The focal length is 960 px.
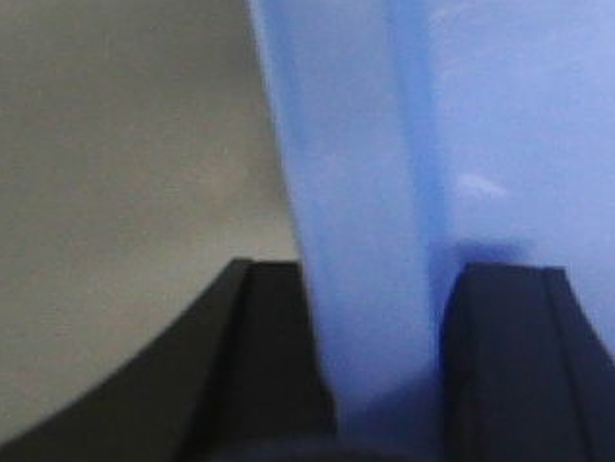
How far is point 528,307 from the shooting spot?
0.340 ft

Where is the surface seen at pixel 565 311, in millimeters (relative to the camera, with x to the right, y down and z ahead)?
(28, 9, 104)

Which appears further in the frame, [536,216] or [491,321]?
[536,216]

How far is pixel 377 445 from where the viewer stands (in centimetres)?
10.1

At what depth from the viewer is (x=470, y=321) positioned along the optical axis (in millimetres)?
101

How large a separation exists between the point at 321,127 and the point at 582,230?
6.2 cm

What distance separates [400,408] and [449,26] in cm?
5.6

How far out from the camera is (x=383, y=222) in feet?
0.308

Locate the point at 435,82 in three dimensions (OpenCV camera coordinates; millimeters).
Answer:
(18, -21, 135)

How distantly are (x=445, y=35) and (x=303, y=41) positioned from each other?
0.161ft

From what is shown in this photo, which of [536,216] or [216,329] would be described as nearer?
[216,329]

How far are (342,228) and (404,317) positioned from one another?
0.012 metres

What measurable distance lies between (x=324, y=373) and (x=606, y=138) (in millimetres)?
62

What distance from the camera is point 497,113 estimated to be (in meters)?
0.135

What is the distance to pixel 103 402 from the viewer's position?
83 mm

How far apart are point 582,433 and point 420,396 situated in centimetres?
2.2

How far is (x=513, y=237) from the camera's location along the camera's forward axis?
0.139 metres

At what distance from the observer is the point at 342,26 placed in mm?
87

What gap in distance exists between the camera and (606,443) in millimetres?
81

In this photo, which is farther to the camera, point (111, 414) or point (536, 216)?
point (536, 216)

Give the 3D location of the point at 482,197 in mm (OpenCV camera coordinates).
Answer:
(25, -5, 138)
